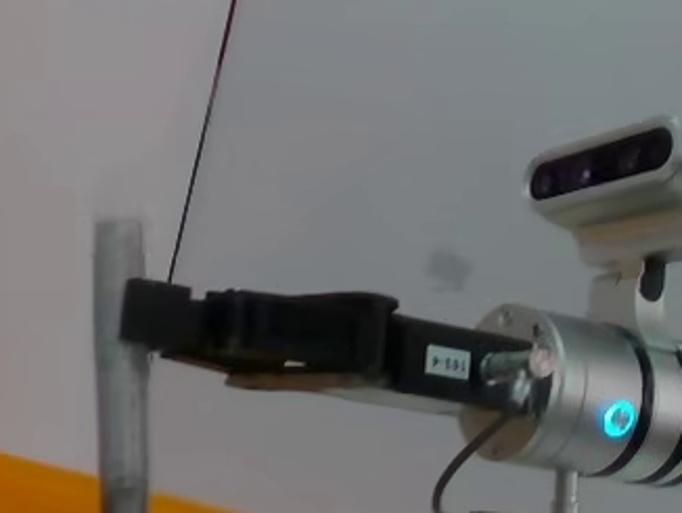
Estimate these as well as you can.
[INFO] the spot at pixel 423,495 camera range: 0.847 m
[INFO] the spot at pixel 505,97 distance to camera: 0.852 m
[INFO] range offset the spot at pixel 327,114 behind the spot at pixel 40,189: 0.159 m
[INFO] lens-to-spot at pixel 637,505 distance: 0.818 m
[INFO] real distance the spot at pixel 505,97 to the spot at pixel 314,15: 0.146 m
